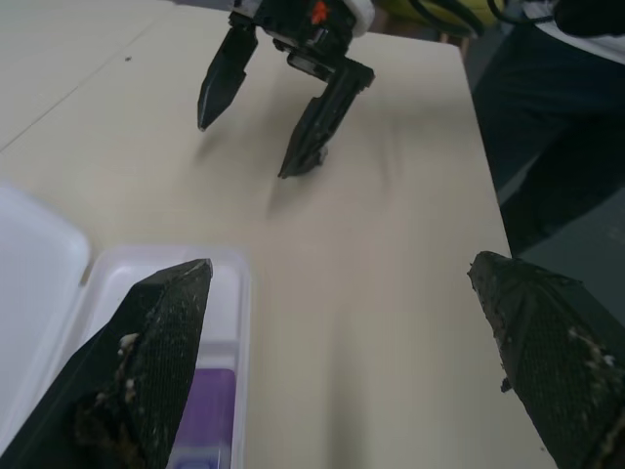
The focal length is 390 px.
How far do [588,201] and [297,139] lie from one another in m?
0.738

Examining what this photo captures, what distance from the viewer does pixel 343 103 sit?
245mm

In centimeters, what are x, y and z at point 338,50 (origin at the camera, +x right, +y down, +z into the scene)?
(1.5, -11.6, 24.0)

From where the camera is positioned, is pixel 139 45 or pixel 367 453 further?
pixel 139 45

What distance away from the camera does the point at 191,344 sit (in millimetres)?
86

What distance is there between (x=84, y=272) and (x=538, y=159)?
825 mm

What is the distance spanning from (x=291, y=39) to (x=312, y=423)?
0.688ft

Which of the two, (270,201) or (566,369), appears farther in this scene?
(270,201)

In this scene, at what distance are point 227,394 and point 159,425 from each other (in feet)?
0.377

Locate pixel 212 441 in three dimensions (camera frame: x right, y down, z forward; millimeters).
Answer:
(-43, 86, 162)

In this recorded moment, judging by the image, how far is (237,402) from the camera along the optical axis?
0.186 meters

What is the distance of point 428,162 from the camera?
335 mm

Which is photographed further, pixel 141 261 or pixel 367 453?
pixel 141 261

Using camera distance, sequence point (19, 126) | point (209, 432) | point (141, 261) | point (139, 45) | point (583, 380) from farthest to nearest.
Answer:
point (139, 45) → point (19, 126) → point (141, 261) → point (209, 432) → point (583, 380)

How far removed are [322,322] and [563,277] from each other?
0.526 ft

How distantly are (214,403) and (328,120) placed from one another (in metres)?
0.172

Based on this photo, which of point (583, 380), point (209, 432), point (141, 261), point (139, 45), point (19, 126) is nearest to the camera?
point (583, 380)

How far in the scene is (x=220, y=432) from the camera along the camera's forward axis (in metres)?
0.164

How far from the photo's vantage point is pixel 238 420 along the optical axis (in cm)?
18.4

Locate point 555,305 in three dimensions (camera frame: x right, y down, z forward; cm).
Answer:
(4.4, 1.3, 7.0)

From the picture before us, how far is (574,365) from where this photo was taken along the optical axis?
0.064 meters

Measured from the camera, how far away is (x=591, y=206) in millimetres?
755

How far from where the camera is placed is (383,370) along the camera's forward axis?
20.9 centimetres
